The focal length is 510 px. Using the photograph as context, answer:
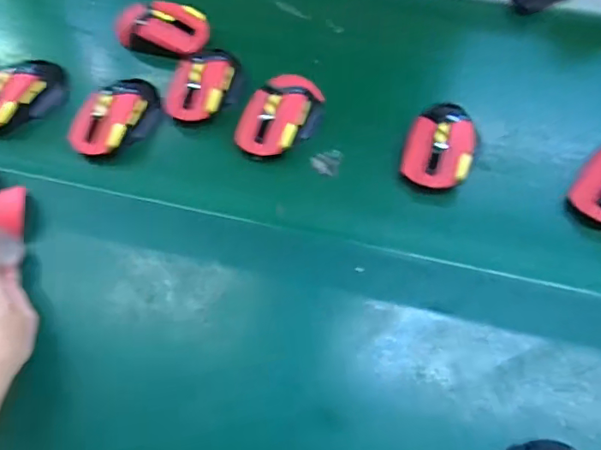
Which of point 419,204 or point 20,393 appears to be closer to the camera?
point 20,393

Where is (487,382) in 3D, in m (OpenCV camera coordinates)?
(0.152, 0.128, 0.412)

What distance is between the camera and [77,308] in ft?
1.490

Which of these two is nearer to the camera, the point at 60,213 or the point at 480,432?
the point at 480,432

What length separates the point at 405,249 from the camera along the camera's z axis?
0.489m

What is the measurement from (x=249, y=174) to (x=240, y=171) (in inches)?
0.43

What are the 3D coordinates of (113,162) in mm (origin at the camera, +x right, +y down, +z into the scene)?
(-207, -70, 562)

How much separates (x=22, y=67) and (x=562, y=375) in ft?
2.096

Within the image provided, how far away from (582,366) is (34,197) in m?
0.531

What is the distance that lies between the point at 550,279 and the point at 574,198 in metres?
0.112

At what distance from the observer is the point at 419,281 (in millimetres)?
456

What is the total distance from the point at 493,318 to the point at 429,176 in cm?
15.1

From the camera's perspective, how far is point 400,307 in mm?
454

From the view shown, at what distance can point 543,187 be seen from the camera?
511mm

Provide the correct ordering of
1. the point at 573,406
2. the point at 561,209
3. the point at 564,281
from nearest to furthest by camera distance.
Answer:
1. the point at 573,406
2. the point at 564,281
3. the point at 561,209

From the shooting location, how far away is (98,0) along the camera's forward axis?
83.9cm

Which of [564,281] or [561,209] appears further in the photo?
[561,209]

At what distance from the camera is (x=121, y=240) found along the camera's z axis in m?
0.488

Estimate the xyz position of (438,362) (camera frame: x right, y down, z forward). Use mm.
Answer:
(116, 115, 427)

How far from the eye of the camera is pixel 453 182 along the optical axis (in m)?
0.503

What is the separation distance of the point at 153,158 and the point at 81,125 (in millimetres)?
81

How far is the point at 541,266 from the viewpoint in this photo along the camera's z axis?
46.3cm

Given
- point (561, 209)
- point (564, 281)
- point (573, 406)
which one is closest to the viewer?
point (573, 406)
